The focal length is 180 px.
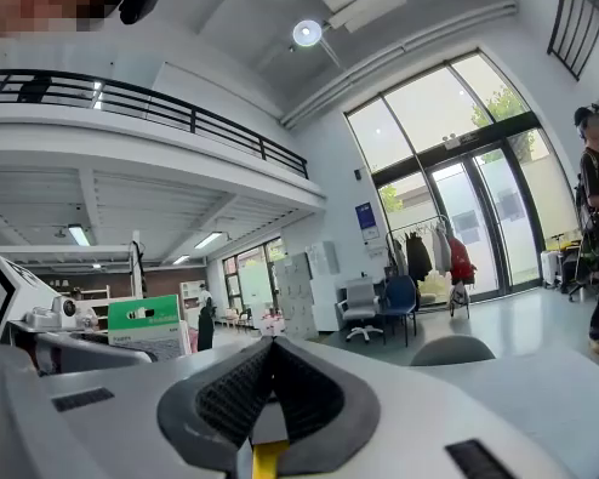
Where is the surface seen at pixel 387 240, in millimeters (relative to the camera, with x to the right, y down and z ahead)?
(1572, 13, 3172)

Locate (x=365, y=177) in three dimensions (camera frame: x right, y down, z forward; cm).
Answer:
(130.1, -120.3, 345.7)

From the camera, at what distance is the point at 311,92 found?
12.892ft

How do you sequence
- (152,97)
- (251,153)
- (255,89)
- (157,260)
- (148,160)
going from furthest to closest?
(157,260) → (255,89) → (251,153) → (152,97) → (148,160)

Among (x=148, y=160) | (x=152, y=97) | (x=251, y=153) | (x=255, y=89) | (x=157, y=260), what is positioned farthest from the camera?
(x=157, y=260)

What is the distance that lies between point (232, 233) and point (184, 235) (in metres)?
1.256

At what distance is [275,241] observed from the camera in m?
4.986

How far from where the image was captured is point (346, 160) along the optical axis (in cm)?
368.9

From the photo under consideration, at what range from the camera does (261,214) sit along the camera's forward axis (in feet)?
13.075

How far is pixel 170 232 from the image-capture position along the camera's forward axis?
3588mm

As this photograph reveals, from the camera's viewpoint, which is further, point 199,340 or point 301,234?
point 301,234

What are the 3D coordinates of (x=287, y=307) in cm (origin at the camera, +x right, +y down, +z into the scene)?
(-23.7, 151.8, 391.8)

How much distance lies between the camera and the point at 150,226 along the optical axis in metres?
3.028

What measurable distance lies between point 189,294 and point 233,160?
15.171 feet

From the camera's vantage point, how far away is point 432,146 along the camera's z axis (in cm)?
293.9

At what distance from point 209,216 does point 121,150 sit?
195.0 cm

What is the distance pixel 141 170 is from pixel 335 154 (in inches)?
140.61

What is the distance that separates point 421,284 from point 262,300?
3.952 m

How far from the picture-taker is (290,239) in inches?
173.45

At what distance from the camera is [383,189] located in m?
3.496

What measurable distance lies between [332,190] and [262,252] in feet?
8.754

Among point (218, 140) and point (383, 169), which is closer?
point (218, 140)

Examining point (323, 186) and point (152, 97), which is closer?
point (152, 97)
